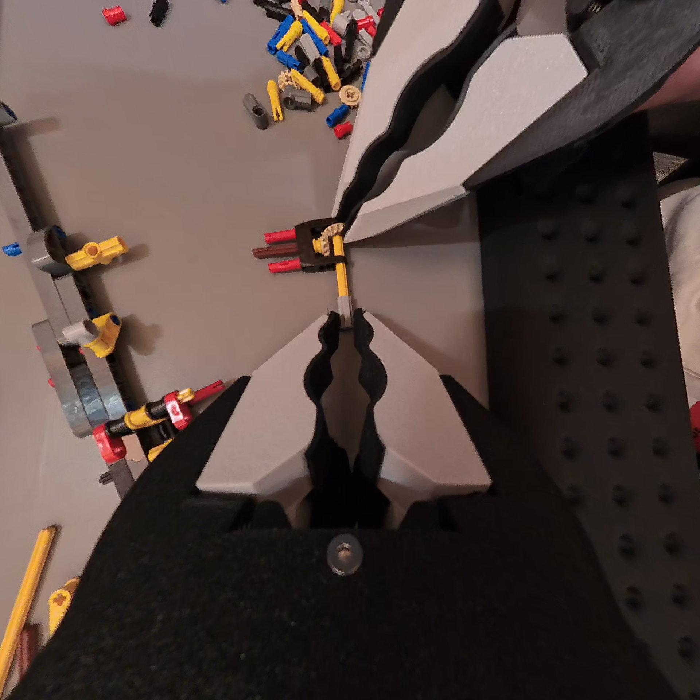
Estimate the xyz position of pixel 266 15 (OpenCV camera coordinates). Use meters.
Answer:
(-0.049, -0.195, 0.171)

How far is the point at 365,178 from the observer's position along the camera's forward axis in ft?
0.446

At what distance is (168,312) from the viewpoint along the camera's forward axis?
5.70 inches

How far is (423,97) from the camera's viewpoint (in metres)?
0.117

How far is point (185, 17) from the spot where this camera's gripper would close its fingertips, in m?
0.197

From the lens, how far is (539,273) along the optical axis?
148mm

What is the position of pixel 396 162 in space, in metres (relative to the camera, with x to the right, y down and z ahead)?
(0.026, -0.106, 0.166)

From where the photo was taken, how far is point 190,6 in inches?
6.57

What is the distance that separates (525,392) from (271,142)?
18.8 centimetres

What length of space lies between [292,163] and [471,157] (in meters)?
0.102

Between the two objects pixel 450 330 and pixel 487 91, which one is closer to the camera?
pixel 487 91

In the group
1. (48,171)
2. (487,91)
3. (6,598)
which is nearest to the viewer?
(487,91)

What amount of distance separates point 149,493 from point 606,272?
0.684 feet

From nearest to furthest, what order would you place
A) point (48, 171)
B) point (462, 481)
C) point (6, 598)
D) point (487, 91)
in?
point (462, 481) < point (487, 91) < point (6, 598) < point (48, 171)

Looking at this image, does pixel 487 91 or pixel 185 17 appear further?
pixel 185 17

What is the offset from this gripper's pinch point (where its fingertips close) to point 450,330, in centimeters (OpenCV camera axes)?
(5.5, 0.4, 0.7)

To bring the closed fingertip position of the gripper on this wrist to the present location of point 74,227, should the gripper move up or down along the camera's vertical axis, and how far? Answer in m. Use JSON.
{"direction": "up", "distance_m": 0.046}

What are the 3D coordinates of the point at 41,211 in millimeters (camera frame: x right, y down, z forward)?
(-151, -68, 143)

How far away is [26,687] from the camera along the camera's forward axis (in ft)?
0.130

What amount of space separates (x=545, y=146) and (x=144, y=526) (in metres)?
0.145

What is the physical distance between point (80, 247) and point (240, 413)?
0.447ft

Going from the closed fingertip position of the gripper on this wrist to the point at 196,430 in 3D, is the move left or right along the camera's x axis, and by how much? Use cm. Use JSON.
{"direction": "left", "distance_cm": 4.0}

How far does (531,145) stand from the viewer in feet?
0.306

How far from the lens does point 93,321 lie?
13.0 centimetres

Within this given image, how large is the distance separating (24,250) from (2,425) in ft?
0.257

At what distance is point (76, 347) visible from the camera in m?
0.136
